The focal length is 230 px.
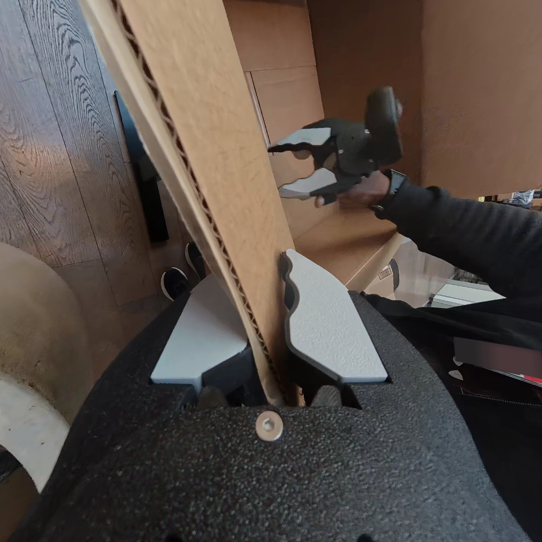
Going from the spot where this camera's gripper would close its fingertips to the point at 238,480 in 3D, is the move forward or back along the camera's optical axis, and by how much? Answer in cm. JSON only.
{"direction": "back", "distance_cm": 10.2}

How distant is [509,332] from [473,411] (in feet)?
0.373

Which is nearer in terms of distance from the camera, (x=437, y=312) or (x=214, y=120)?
(x=214, y=120)

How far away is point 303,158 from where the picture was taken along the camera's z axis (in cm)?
38.5

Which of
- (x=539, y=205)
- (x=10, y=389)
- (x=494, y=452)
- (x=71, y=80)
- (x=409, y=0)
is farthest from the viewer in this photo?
(x=539, y=205)

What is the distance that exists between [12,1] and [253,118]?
41.74 inches

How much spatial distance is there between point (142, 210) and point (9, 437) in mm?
988

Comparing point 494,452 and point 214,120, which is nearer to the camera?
point 214,120

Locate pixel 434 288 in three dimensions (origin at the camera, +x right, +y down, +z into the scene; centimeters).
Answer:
(308.5, 32.7, 428.1)

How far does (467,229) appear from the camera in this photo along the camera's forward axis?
1.149 feet

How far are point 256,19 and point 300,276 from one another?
54.8cm

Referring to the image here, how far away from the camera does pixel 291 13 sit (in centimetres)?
45.3

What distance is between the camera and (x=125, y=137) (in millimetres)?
839

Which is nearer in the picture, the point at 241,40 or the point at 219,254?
the point at 219,254

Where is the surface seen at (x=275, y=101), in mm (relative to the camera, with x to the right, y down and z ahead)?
(10, -348, 466)

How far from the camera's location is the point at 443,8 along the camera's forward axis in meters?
0.358

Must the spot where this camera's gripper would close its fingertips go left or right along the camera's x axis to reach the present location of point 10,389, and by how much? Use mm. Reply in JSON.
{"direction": "left", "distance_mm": 114}

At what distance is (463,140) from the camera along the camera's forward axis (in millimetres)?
423

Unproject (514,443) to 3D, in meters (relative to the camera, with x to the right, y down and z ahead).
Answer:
(0.251, 0.178, 0.234)

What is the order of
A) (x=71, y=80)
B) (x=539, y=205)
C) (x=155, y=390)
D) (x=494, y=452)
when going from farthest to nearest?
(x=539, y=205), (x=71, y=80), (x=494, y=452), (x=155, y=390)

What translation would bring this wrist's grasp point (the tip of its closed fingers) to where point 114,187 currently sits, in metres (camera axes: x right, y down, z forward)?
(-0.595, -0.308, 0.719)

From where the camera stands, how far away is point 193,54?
0.070 meters

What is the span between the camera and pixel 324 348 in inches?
2.80

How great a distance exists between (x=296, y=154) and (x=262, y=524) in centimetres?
40.4

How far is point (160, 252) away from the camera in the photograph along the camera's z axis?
1.017 metres

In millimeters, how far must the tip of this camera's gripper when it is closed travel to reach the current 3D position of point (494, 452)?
321

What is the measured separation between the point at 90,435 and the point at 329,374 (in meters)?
0.060
